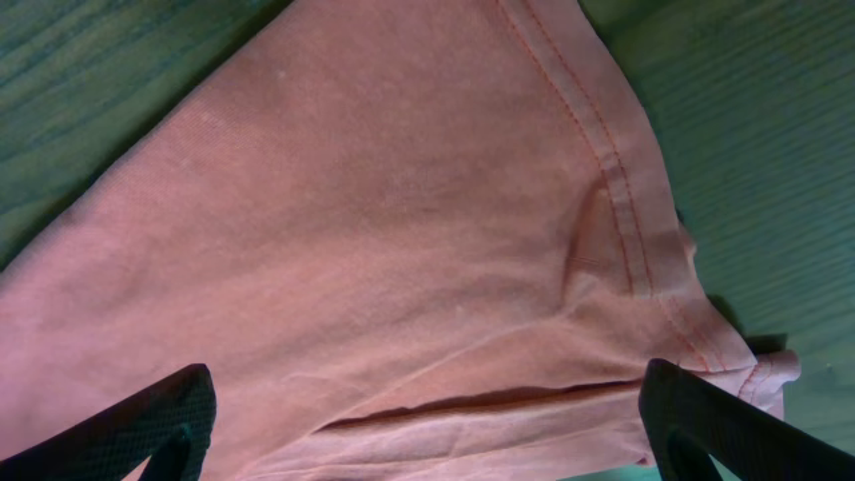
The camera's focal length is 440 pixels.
Measured against the claw, the fabric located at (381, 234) lies left.
The up/down move of the end effector in its own frame that lines it up with the fabric is 0.5 centimeters up.
The forward offset of the fabric from the gripper's fingertips along the gripper's pointing direction is 7.7 centimeters.
